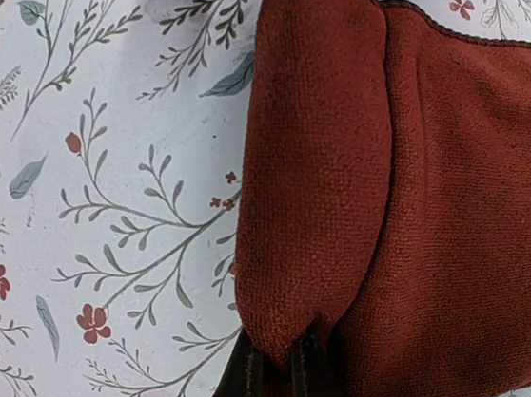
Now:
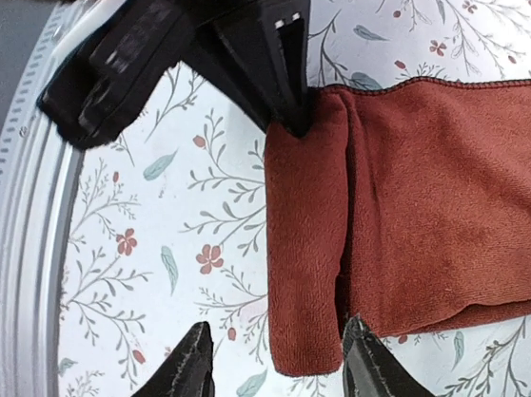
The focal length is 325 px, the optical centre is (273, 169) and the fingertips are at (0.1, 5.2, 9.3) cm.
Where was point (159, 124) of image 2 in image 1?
[28, 113]
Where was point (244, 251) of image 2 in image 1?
[136, 321]
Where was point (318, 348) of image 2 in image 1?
out of view
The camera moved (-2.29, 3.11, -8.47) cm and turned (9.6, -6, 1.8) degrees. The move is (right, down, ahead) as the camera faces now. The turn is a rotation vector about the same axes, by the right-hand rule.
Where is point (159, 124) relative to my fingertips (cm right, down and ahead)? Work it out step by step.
Match in image 1: (28, 113)
Lens distortion: too large to triangulate
Estimated depth ≈ 22.5 cm
Right of the camera ≈ -8.3 cm
Down from the camera ≈ -3.3 cm
From the fingertips = (right, down, depth) - fingertips = (-8.3, -3.3, 22.5) - (0.1, 5.2, 9.3) = (-8.4, -8.5, 13.2) cm
Is that point where the fingertips would close? no
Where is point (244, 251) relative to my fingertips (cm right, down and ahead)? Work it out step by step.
Match in image 1: (136, 321)
Lens distortion: too large to triangulate
Estimated depth ≈ 18.9 cm
Right of the camera ≈ -1.8 cm
Down from the camera ≈ 4.9 cm
From the fingertips = (right, down, depth) - fingertips = (-1.8, 4.9, 18.9) - (0.1, 5.2, 9.3) = (-1.9, -0.3, 9.6) cm
Is that point where the fingertips would close? no
